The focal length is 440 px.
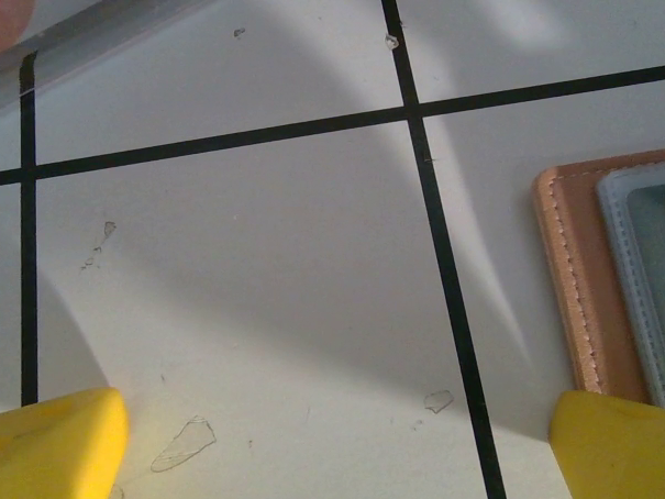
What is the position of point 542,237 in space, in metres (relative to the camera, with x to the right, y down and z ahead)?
(0.049, -0.003, 0.102)

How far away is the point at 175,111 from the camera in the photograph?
0.370ft

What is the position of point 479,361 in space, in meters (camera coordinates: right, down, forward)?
(0.033, 0.025, 0.097)

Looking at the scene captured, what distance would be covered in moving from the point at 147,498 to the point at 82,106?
98 millimetres

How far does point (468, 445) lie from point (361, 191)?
0.204 ft

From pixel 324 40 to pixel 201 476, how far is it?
0.363ft

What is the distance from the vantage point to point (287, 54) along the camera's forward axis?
11.5 centimetres

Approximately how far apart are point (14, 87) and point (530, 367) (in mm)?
146

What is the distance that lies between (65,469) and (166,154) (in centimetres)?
7.2

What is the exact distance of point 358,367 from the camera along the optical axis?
0.10m

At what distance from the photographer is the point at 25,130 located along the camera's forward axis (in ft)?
0.37

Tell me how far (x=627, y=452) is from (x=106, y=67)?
0.476 ft

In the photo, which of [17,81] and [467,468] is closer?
[467,468]

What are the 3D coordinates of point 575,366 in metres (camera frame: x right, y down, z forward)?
(0.053, 0.026, 0.094)

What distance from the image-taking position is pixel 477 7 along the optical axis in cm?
11.7

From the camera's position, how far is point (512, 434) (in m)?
0.09

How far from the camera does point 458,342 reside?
9.8 centimetres

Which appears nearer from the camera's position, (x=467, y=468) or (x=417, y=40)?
(x=467, y=468)

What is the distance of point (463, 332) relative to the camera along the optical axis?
98 millimetres

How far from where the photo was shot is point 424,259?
0.10 m
